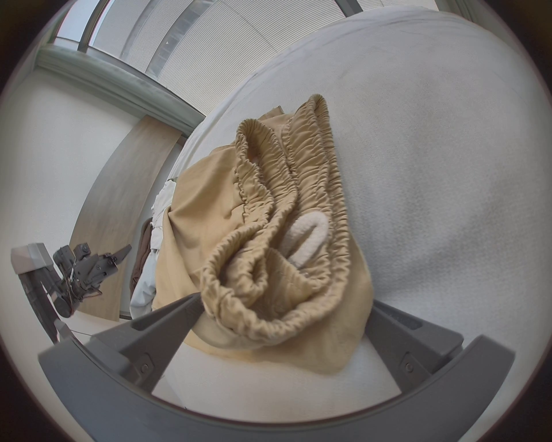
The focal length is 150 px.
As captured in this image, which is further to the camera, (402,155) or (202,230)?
(202,230)

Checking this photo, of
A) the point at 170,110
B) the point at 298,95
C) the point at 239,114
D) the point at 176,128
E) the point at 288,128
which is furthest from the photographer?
the point at 176,128

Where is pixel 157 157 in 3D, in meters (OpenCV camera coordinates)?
(-0.906, -0.488, 0.900)

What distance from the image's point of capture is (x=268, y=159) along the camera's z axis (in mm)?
102

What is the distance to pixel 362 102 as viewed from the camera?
9.8cm

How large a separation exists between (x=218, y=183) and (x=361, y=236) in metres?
0.138

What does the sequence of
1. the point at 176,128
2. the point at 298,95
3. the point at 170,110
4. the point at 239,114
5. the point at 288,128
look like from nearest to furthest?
the point at 288,128
the point at 298,95
the point at 239,114
the point at 170,110
the point at 176,128

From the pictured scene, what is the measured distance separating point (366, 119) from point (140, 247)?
0.713 meters

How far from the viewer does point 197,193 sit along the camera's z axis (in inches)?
5.83

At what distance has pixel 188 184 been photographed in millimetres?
168

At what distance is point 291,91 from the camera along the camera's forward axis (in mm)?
194

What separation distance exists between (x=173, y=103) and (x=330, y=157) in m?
1.424

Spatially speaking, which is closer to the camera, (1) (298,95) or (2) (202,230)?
(2) (202,230)

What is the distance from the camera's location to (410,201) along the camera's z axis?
0.062 meters

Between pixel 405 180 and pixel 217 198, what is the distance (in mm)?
153

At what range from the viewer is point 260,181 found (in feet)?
0.318

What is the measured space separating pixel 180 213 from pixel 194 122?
1.333 meters

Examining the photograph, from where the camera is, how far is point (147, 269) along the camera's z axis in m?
0.351

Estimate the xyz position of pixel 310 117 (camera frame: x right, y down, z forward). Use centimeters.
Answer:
(2.4, -6.9, 8.6)

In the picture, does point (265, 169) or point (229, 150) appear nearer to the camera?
point (265, 169)

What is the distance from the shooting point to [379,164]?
7.9 centimetres

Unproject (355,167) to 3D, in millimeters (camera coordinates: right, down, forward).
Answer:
(54, -37, 90)

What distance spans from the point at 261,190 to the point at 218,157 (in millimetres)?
95
